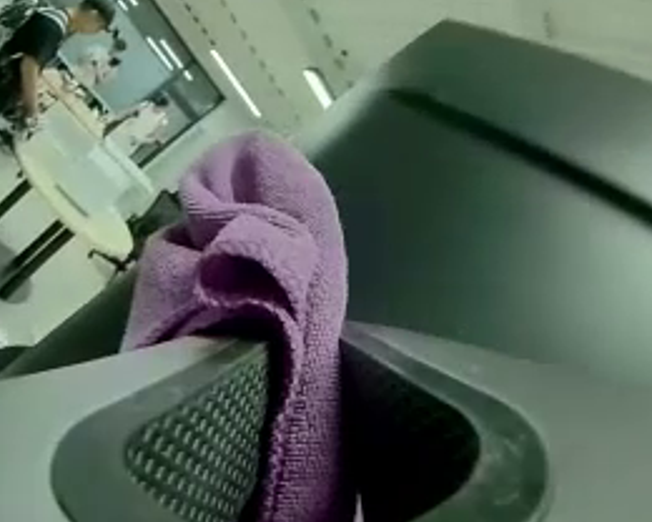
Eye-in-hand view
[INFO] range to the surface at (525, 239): 0.14 metres.
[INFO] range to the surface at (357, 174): 0.18 metres.
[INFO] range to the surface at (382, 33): 2.23 metres.
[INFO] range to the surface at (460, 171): 0.17 metres.
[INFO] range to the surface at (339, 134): 0.20 metres.
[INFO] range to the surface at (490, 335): 0.13 metres.
